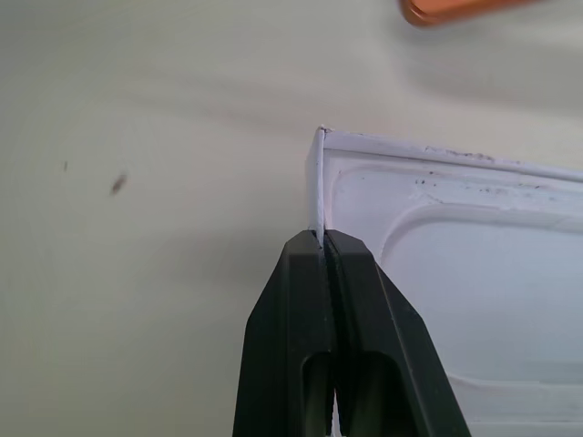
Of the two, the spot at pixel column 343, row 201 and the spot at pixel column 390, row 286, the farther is the spot at pixel column 343, row 201.
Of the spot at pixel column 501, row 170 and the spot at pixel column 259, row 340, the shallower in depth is the spot at pixel column 259, row 340.
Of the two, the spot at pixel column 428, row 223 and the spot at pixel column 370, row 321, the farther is the spot at pixel column 428, row 223.
